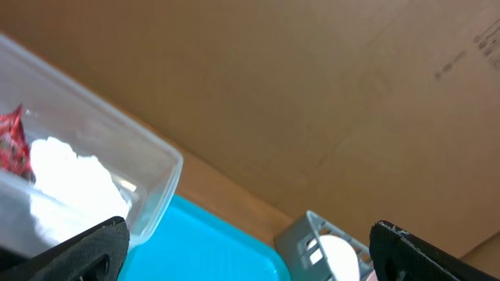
**Is it a move to the right to line the TCP up with the teal tray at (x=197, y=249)? True or false?**
false

**Sideways, where's the red wrapper compared to the fingertips in inches? Leave out the unit. Count left as positive.**
+10.2

**Tell me the distance from the viewpoint to the red wrapper. Report lengths in inches. Leave out the unit.**
10.8

**Moving forward 4 in along where it's aimed, does the hand stay short of the teal tray? True or false?**
true

**How far above or below the gripper's pointing line does the teal tray sit in the in-hand camera in inches? Leave out the unit. Count down as positive.**
+10.3

